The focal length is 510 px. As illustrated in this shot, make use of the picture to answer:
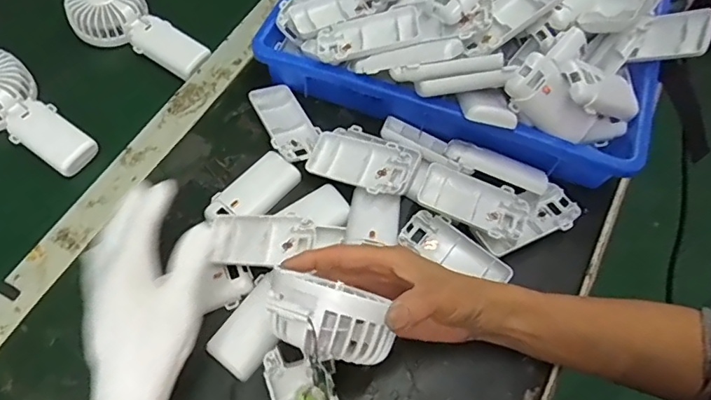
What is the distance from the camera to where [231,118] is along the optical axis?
1.735ft

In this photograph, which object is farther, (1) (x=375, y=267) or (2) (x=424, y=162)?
(2) (x=424, y=162)

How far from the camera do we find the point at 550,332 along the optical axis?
39.5cm

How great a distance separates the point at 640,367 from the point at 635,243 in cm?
111.0

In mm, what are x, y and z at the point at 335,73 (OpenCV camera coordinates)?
(-20, -120, 477)

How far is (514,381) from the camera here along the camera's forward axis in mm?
422

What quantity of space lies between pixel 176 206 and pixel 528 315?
31.8cm

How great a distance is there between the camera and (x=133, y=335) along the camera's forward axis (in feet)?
0.985

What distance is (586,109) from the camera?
43.4cm

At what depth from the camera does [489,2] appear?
459 millimetres

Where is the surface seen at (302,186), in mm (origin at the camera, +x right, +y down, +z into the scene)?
(-53, -14, 498)

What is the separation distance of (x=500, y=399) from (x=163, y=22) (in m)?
0.515

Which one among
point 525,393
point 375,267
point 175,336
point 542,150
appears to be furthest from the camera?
point 542,150

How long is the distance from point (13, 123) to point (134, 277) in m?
0.303

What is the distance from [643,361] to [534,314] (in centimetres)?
8.7

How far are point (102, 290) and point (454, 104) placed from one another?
0.327 m

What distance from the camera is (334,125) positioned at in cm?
52.4

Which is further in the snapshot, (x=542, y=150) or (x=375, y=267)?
(x=542, y=150)

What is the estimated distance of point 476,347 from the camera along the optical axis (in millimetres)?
424

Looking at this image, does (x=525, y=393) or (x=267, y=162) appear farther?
(x=267, y=162)

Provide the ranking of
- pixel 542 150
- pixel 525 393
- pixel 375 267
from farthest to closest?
pixel 542 150 → pixel 525 393 → pixel 375 267

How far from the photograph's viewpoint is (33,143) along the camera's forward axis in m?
0.493

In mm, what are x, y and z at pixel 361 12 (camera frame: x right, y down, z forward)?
(4, -189, 509)
